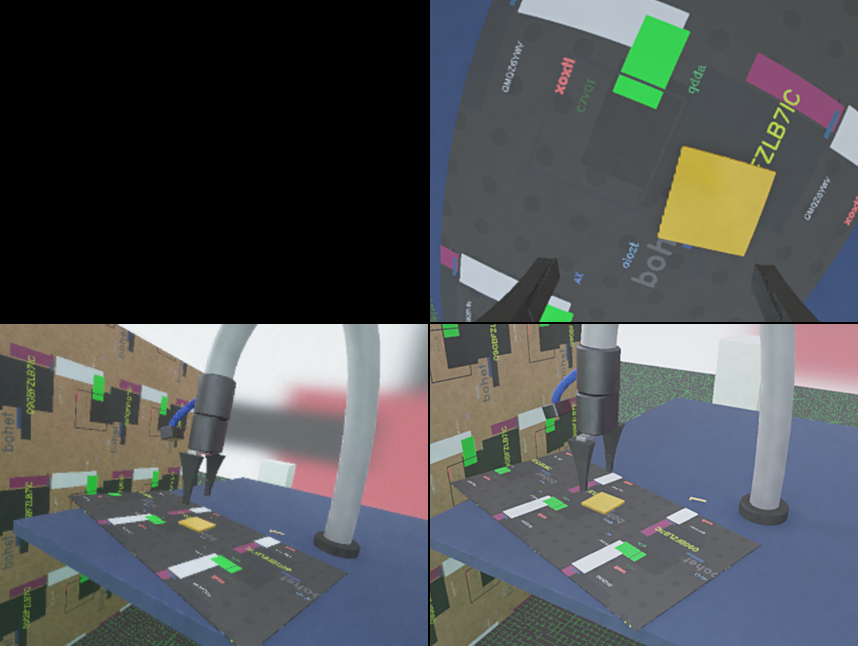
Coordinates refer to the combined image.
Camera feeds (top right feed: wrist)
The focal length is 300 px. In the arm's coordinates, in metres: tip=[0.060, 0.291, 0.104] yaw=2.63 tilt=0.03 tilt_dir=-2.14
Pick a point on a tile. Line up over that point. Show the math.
Tile: pixel (714, 201)
Going straight down, the gripper lands at: (657, 212)
Error right in the picture ~ 0.034 m
Error up in the picture ~ 0.010 m
Picture right, in the arm's axes = (cos(yaw), sin(yaw)) = (cos(2.63), sin(2.63)) = (-0.872, 0.490)
Picture up, in the arm's axes = (-sin(yaw), cos(yaw)) = (-0.490, -0.872)
Move = error right * picture right + error up * picture up = 0.034 * (-0.872, 0.490) + 0.010 * (-0.490, -0.872) = (-0.035, 0.008) m
Target = tip + move = (0.060, 0.291) + (-0.035, 0.008) = (0.025, 0.299) m
Length of the move = sqrt((-0.035)**2 + 0.008**2) = 0.036 m
Lined up to begin with (within 0.02 m)? 0.036 >= 0.02, so no
